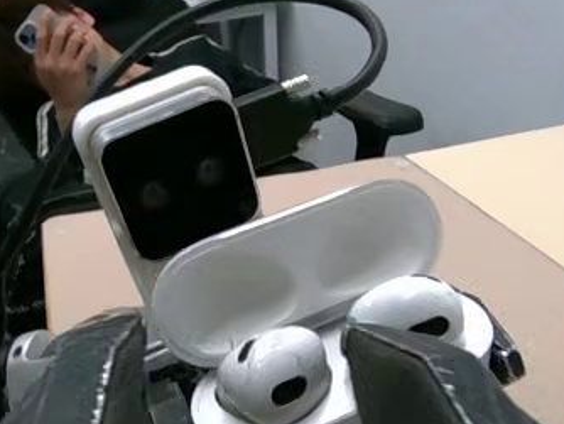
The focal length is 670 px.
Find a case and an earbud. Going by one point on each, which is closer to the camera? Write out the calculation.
Case: pixel (296, 266), depth: about 14.0 cm
Earbud: pixel (276, 375), depth: about 11.5 cm
Depths: 11.5 < 14.0
Closer: earbud
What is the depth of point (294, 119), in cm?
20.5
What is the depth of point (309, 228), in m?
0.138
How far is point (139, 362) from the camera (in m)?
0.086
